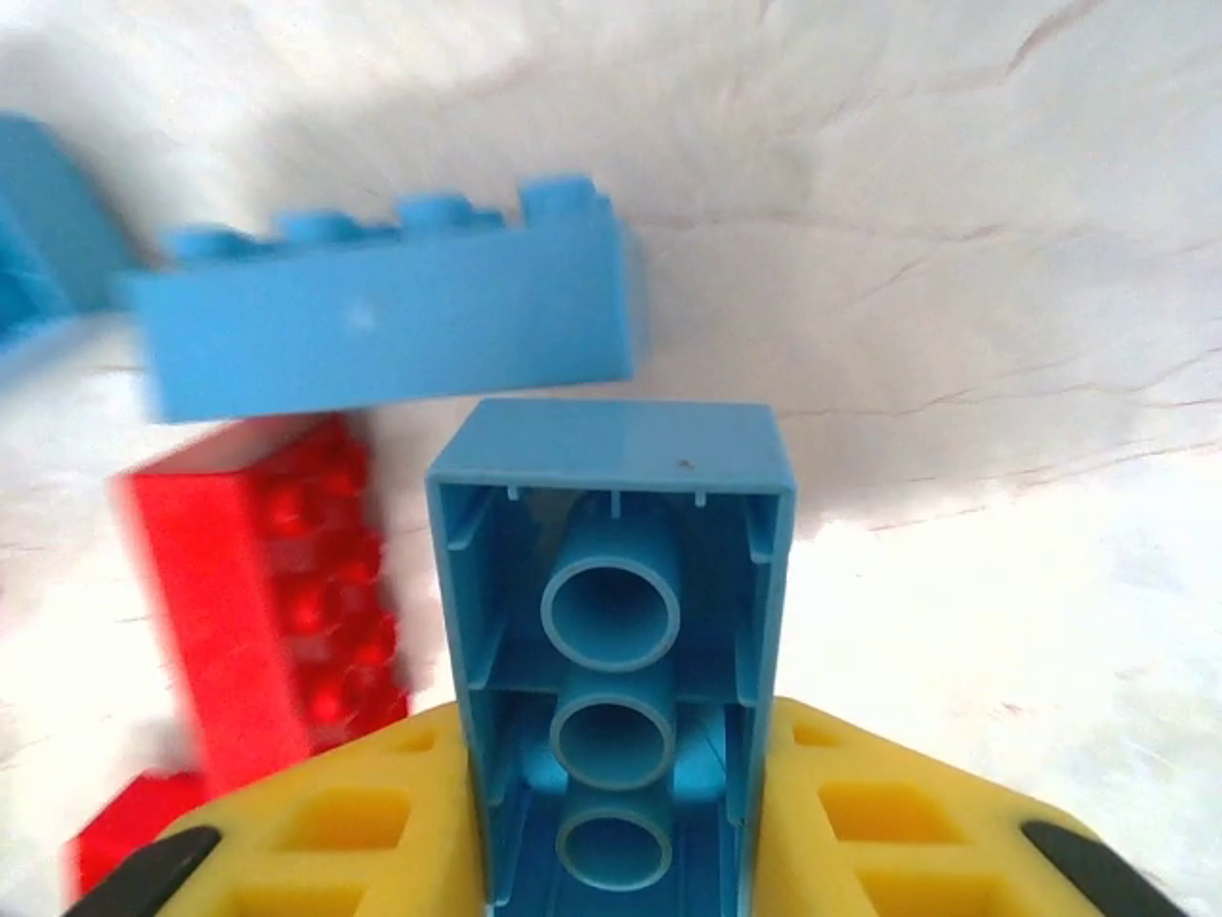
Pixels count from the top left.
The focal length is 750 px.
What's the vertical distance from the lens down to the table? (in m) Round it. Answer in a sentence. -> The camera is 0.12 meters above the table.
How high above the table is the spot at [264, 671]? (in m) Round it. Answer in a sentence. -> Measured up from the table, the spot at [264, 671] is at 0.03 meters.
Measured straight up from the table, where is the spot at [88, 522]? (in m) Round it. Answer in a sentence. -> The spot at [88, 522] is 0.00 meters above the table.
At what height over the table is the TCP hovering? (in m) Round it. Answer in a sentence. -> The fingertips are 0.04 meters off the table.
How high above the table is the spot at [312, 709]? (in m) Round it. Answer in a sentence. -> The spot at [312, 709] is 0.03 meters above the table.
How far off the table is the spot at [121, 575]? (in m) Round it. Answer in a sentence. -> The spot at [121, 575] is 0.00 meters above the table.
